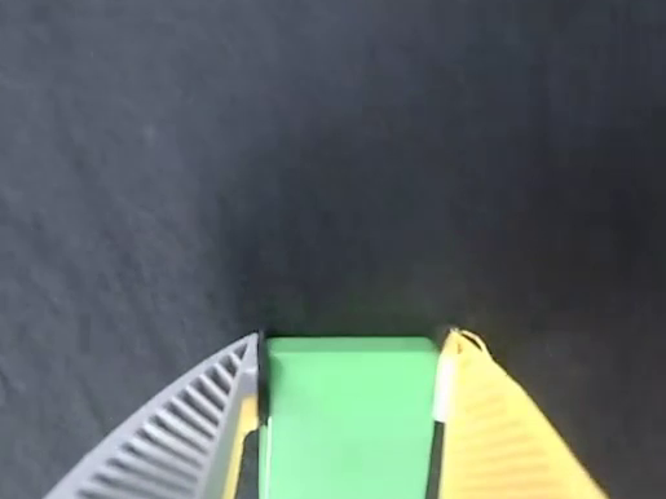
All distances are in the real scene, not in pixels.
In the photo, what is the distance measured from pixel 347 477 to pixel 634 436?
0.058m

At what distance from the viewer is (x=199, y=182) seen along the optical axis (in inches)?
3.76

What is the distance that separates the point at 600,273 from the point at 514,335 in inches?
0.71

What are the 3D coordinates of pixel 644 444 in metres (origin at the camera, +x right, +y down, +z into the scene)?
(0.062, 0.039, 0.119)

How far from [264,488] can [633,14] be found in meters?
0.099

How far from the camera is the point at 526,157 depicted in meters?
0.097

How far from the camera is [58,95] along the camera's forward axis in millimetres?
89

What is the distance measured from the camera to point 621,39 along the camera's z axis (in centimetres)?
9.1

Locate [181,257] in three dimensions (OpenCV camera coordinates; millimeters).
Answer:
(-26, 1, 100)

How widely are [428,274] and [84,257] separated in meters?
0.060

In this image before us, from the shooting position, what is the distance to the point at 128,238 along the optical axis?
0.323 ft

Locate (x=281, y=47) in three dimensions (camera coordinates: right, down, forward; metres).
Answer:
(-0.008, -0.030, 0.088)

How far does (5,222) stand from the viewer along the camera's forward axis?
97mm

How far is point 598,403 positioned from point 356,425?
47 mm

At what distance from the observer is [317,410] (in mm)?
104

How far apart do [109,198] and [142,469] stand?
0.142 feet

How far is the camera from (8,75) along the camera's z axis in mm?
88

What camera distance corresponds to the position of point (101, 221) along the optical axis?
0.097 m

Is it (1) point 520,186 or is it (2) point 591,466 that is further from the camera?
(2) point 591,466

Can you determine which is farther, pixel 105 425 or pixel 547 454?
pixel 105 425
